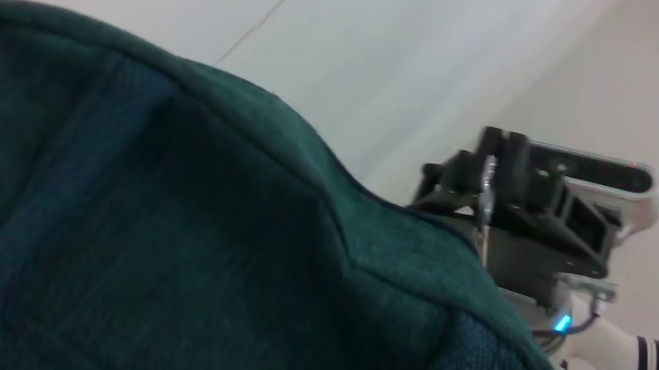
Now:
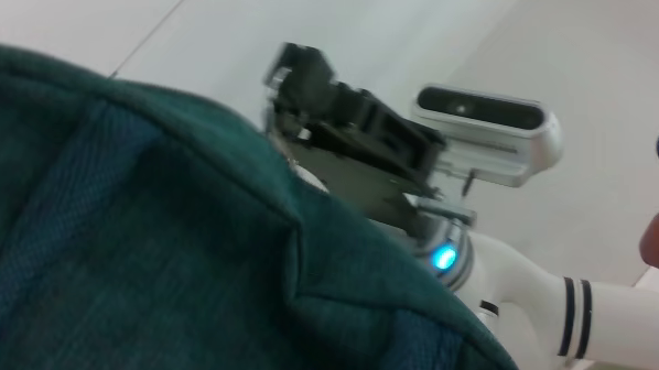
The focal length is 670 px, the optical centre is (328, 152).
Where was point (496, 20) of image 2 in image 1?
[565, 46]
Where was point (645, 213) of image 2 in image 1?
out of view
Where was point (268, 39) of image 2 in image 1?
[339, 55]
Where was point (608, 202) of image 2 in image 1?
out of view
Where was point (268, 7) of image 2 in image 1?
[342, 24]
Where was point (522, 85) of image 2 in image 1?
[589, 113]
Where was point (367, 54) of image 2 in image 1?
[434, 74]
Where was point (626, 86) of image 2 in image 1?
out of view
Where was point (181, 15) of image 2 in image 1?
[260, 29]
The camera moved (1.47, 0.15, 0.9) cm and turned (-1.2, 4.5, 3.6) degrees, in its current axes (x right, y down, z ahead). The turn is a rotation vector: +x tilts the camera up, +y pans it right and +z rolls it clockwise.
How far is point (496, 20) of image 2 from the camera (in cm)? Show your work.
In image 1: (565, 46)
Lens distortion: small
Without the rotation = (565, 46) rotated by (1.2, -4.5, -3.6) degrees = (501, 21)
Disparity in x = 501 - 496 = 5 px, too small to triangulate
Depth by eye ≈ 171.8 cm
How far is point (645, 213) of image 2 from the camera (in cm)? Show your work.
In image 1: out of view, so can't triangulate
Depth by eye ≈ 166.5 cm
